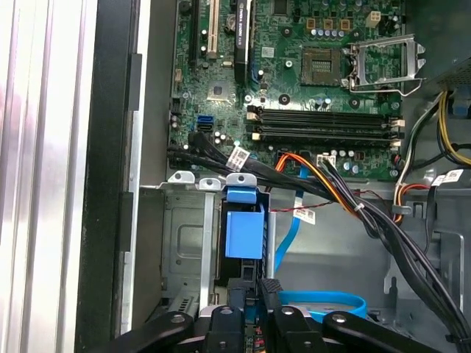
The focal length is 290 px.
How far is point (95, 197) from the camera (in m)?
0.15
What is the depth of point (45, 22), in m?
0.34
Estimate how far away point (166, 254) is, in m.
0.32
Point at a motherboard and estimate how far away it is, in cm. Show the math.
Pixel: (274, 73)
Edge pixels: (173, 81), (399, 90)
Span in the image = √((399 − 173)² + (90 − 81)²) = 226 px
True span ≈ 23.2 cm
Distance from the camera = focal length × true span / span in the image = 290 × 23.2 / 226 = 29.8 cm
